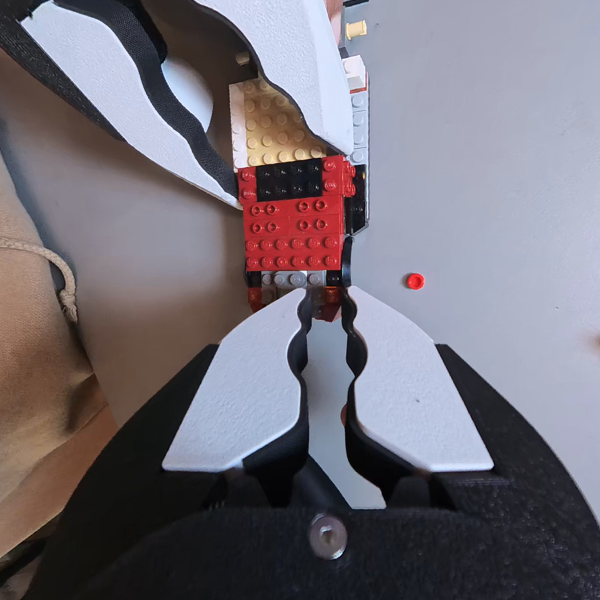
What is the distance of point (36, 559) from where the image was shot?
159.8 cm

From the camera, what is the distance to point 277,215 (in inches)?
5.98

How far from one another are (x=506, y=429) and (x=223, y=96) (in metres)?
0.20

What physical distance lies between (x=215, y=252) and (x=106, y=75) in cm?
9.4

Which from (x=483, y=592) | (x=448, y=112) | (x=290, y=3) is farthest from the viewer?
(x=448, y=112)

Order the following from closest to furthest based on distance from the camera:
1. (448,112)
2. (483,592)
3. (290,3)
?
(483,592) < (290,3) < (448,112)

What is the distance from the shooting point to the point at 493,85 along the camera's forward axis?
13.3 cm

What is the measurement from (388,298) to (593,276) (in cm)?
8.7

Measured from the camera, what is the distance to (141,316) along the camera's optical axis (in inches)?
9.04

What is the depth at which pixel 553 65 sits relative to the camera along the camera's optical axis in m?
0.12

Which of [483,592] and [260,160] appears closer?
[483,592]

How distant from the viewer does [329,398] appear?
180mm

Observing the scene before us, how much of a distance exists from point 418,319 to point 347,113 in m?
0.10

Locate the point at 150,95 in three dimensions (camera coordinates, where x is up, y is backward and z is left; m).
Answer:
(0.074, -0.126, 0.054)

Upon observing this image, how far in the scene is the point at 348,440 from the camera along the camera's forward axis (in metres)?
0.07

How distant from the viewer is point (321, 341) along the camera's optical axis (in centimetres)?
17.8

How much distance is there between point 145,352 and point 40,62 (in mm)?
162

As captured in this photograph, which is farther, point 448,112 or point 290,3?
point 448,112

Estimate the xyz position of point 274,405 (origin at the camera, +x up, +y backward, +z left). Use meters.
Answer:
(-0.025, -0.076, 0.006)

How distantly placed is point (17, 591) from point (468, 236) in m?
2.43

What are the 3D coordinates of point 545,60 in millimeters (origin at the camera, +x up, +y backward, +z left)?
(96, -125, -100)

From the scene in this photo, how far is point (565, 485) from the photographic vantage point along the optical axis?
0.05m
